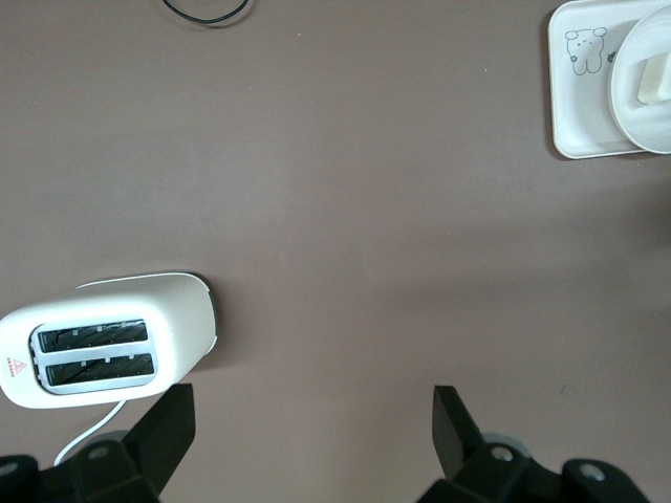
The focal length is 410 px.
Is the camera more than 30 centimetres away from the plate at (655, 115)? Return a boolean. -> true
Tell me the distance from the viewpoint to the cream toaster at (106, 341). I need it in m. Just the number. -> 0.514
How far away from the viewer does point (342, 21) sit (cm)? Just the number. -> 58.1
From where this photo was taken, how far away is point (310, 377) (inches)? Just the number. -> 25.2
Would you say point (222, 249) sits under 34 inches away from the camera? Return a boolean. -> true
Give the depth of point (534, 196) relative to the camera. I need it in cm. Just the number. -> 61.2
